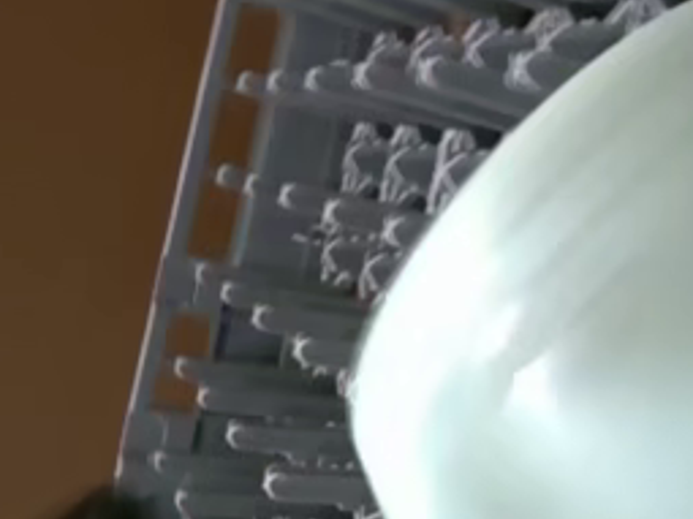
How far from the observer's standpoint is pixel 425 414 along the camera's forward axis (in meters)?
0.101

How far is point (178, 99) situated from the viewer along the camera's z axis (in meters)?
0.667

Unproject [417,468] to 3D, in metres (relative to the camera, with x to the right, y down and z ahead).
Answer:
(0.008, 0.024, 0.101)

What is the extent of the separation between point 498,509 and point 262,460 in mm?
428

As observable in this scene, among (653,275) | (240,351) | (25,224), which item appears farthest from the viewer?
(25,224)

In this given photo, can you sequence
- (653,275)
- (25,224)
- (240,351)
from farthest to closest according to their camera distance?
(25,224), (240,351), (653,275)

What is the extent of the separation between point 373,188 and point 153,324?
0.154 meters

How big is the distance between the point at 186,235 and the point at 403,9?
7.10 inches

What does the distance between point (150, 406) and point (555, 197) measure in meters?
0.466

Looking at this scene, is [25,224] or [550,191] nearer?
[550,191]

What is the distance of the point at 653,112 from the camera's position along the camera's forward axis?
3.67 inches

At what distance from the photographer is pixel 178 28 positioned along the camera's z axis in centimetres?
66.5

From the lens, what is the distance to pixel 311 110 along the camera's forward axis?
0.520 m

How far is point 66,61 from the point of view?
0.639 metres

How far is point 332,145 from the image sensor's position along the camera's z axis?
1.747 feet

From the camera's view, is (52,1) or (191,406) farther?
(52,1)

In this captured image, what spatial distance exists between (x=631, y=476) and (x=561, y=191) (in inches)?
1.19

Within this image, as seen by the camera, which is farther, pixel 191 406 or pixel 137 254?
pixel 137 254

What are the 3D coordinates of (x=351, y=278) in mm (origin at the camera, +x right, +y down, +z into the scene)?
(3, 10, 481)

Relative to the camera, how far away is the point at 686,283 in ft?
0.275

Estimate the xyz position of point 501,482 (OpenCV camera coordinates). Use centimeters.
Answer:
(1.6, 2.3, 9.3)

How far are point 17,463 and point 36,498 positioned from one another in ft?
0.096

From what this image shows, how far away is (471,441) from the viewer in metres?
0.096
